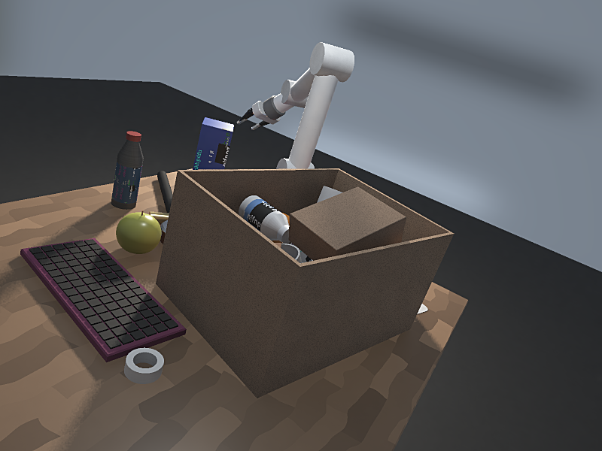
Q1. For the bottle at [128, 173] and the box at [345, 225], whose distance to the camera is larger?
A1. Of the bottle at [128, 173] and the box at [345, 225], the one farther from the camera is the bottle.

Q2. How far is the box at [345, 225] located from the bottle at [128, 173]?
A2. The 3D distance between the box at [345, 225] and the bottle at [128, 173] comes to 54.0 cm.

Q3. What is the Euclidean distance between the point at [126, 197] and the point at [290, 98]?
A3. The point at [290, 98] lies at a distance from the point at [126, 197] of about 58.8 cm.

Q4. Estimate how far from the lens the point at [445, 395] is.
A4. The photo places the point at [445, 395] at a depth of 226.1 cm.

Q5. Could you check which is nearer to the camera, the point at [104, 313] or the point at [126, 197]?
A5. Checking the point at [104, 313] against the point at [126, 197], the one with less depth is the point at [104, 313].

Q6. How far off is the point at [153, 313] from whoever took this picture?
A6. Relative to the camera, the point at [153, 313] sits at a depth of 75.8 cm.

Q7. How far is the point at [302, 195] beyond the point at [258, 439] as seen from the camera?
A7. Measured from the camera, the point at [302, 195] sits behind the point at [258, 439] by 38.7 cm.

